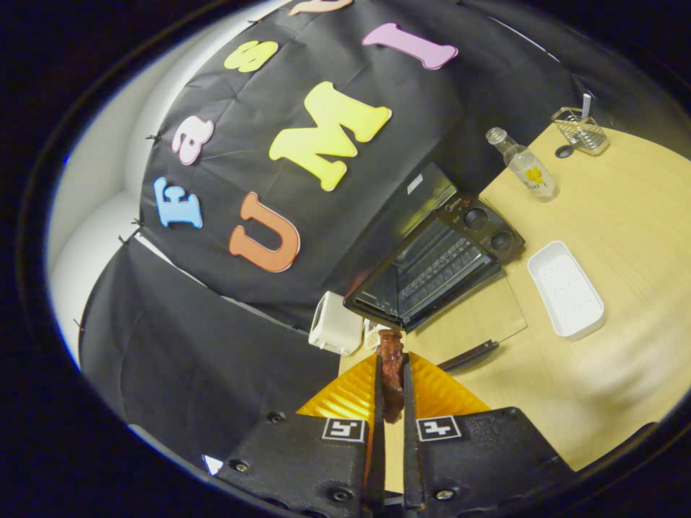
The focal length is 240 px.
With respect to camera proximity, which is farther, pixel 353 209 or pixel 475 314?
pixel 353 209

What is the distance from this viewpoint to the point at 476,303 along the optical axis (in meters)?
0.403

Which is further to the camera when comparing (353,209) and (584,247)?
(353,209)

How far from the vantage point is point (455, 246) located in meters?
0.484

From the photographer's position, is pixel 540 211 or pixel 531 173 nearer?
pixel 531 173

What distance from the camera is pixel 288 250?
893 millimetres

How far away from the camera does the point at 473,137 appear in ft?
1.742

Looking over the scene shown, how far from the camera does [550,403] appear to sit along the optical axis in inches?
5.71

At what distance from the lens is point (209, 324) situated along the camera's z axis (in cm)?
80.8

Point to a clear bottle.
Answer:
(524, 164)

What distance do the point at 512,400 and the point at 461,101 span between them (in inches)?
32.67

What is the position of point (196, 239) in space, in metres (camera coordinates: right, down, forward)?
(-0.698, -0.106, 0.904)

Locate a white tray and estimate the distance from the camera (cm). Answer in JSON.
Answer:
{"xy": [564, 289], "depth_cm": 22.2}

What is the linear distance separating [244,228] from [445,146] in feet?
2.636

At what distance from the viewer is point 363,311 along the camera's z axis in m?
0.506

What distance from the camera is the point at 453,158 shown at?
0.592 meters

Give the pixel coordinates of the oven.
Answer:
[440,259]

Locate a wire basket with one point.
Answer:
(580, 131)

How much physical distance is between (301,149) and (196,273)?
82.0 centimetres

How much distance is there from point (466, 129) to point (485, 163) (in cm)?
14.3

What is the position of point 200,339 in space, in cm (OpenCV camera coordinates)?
(-64.8, 37.4, 79.5)
